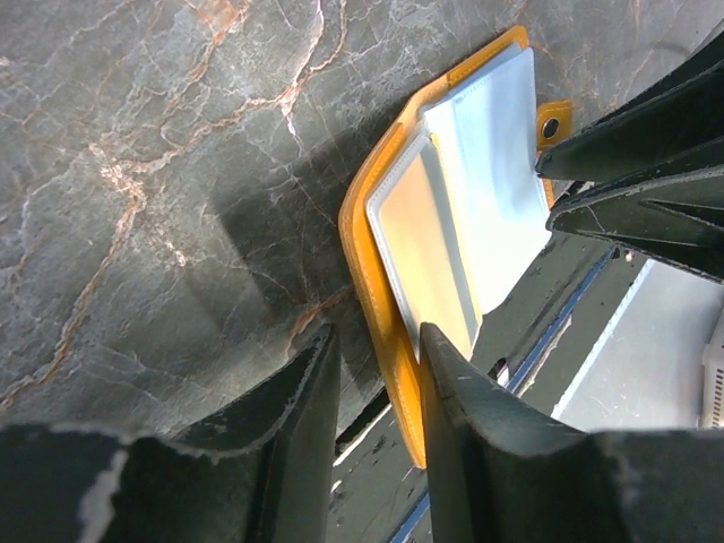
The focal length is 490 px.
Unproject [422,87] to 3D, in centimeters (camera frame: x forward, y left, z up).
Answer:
(17.4, -2.2, 6.6)

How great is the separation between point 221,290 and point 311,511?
0.068 metres

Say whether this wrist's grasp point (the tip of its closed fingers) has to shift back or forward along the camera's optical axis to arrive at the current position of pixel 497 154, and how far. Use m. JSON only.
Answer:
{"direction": "forward", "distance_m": 0.052}

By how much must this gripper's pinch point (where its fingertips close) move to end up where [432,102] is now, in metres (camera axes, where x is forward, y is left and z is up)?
(0.026, -0.021, 0.080)

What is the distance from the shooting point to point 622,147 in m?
0.208

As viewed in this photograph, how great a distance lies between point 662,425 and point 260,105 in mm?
565

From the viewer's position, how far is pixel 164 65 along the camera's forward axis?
0.380ft

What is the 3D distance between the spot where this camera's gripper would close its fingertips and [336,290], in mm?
24

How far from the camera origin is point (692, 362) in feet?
1.902

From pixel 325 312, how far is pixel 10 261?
0.086 meters

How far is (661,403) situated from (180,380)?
52.6 cm

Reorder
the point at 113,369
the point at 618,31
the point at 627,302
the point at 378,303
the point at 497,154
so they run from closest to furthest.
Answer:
the point at 113,369
the point at 378,303
the point at 497,154
the point at 618,31
the point at 627,302

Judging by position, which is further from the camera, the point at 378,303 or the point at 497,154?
the point at 497,154

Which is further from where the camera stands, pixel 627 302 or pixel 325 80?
pixel 627 302

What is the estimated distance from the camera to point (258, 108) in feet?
0.439

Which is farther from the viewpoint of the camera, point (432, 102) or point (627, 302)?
point (627, 302)

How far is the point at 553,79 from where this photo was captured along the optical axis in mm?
241

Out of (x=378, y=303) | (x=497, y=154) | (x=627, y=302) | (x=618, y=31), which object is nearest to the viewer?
(x=378, y=303)

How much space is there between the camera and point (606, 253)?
0.321m

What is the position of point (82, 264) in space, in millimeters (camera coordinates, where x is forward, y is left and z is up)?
(111, 62, 2)

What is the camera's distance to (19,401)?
10.7 cm

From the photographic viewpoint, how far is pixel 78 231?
0.109 meters

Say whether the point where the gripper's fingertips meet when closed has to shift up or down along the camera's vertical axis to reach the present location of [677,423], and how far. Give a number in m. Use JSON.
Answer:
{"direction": "down", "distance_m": 0.166}

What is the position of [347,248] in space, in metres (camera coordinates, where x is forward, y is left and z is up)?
(0.140, 0.004, 0.007)

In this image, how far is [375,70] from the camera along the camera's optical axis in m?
0.160

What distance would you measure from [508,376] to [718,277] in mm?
109

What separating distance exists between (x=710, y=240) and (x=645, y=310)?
243mm
